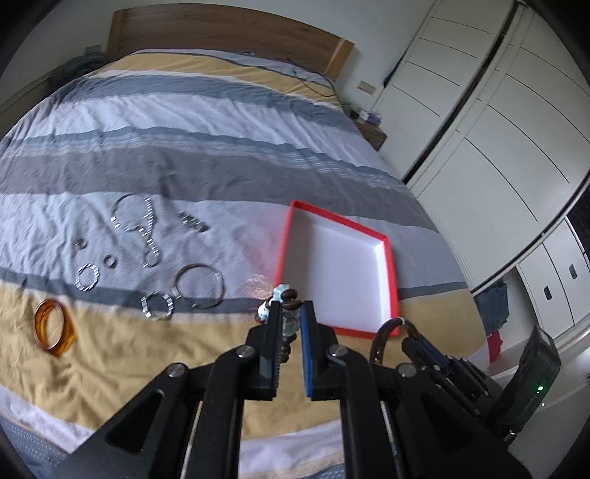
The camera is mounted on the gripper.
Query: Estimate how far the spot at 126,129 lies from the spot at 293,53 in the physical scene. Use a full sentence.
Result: The distance separating the spot at 293,53 and the spot at 126,129 is roughly 56.0 in.
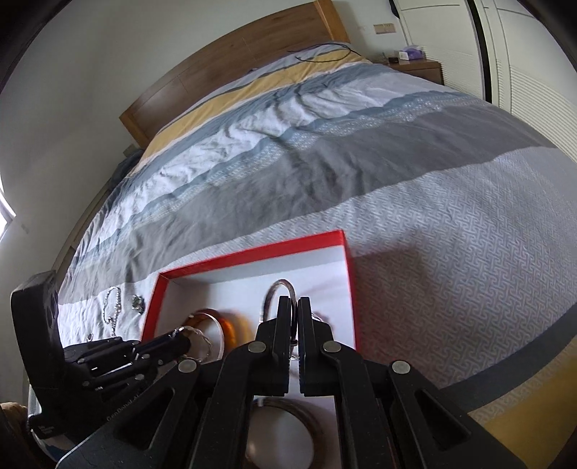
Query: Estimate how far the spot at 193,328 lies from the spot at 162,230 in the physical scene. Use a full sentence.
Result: The distance separating the spot at 162,230 and the spot at 193,328 is roughly 10.0 in.
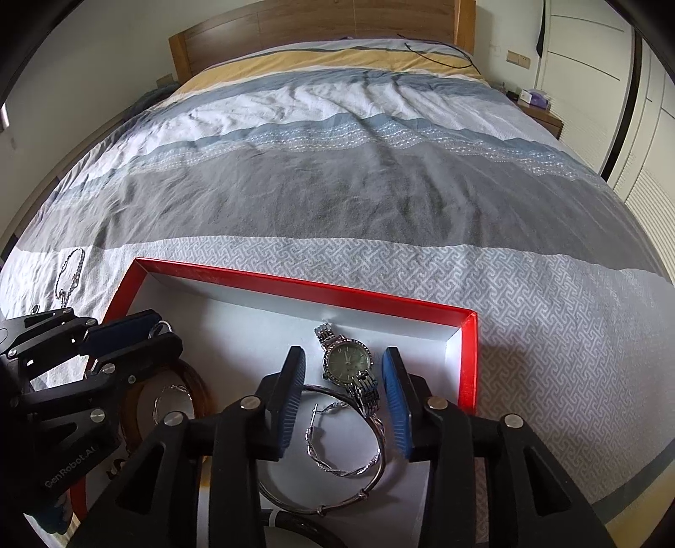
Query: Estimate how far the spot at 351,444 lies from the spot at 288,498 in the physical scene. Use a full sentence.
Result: The distance separating the spot at 288,498 and the spot at 351,444 is roughly 1.7 in.
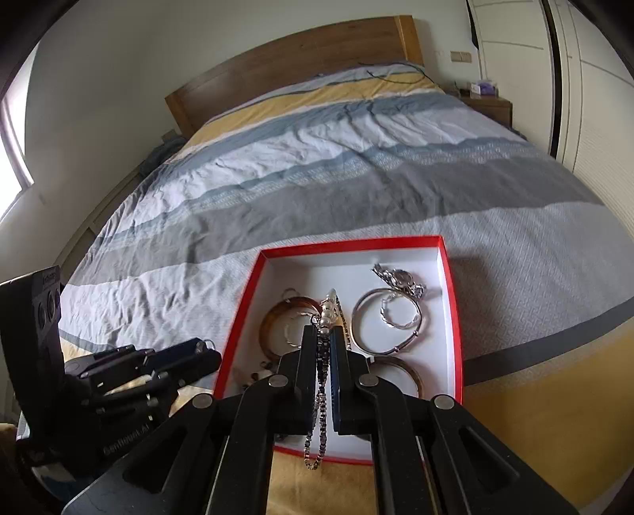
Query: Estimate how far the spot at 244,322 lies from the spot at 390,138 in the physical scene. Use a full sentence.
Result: The distance separating the spot at 390,138 and the spot at 244,322 is roughly 19.4 in.
